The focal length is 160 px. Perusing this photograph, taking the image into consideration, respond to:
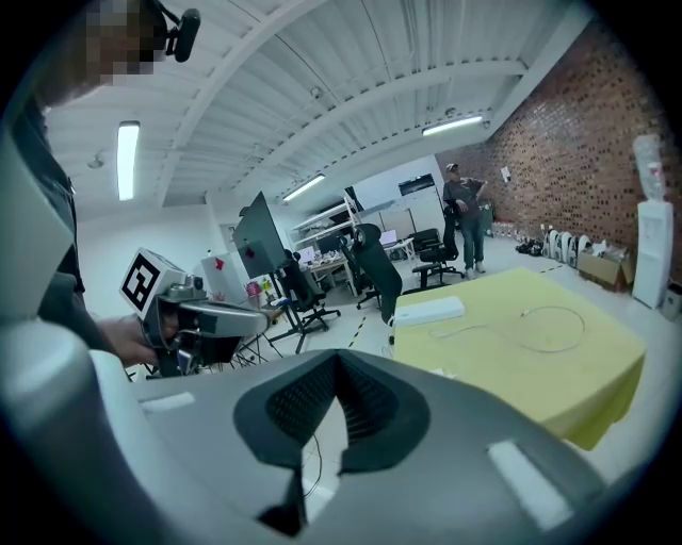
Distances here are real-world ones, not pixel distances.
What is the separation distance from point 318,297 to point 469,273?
222.6 cm

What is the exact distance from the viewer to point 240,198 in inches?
122.55

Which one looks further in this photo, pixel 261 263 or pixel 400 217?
pixel 400 217

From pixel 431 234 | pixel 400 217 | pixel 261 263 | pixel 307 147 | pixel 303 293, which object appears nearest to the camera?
pixel 261 263

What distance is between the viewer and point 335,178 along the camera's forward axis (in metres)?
3.927

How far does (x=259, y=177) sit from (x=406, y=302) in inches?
134.68

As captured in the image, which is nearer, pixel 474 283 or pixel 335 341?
pixel 474 283

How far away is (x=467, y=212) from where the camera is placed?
1873 millimetres

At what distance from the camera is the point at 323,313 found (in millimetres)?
2429

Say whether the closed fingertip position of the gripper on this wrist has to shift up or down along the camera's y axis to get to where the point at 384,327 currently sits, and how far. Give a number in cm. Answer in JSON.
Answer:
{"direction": "down", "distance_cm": 62.0}

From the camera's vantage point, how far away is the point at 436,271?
2.543 metres

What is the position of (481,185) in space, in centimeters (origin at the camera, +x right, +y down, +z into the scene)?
(206.0, -122.3, 175.5)

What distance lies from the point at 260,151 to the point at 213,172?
890mm

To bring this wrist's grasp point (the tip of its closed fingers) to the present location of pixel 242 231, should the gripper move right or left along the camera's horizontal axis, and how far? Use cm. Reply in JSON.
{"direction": "left", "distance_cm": 117.2}

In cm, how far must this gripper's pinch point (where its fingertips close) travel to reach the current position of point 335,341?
186.6

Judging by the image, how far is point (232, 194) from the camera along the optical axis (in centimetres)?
294.3

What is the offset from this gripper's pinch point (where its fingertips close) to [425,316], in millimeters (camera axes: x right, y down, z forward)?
(272, 96, 350)

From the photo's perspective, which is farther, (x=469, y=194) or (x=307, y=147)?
(x=307, y=147)

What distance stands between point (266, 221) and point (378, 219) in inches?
166.77

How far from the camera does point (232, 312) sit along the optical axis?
157mm

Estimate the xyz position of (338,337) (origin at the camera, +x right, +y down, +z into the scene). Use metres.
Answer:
(-0.027, 0.832, 1.849)

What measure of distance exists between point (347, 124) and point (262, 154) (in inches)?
59.86

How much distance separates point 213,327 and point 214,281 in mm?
2504

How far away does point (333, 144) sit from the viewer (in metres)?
2.649

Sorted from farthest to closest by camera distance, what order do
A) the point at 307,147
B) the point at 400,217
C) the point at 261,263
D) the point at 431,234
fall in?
the point at 400,217 → the point at 431,234 → the point at 307,147 → the point at 261,263

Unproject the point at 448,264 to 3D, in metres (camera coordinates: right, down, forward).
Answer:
(2.148, -0.090, 2.872)

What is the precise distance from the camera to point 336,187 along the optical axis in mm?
4178
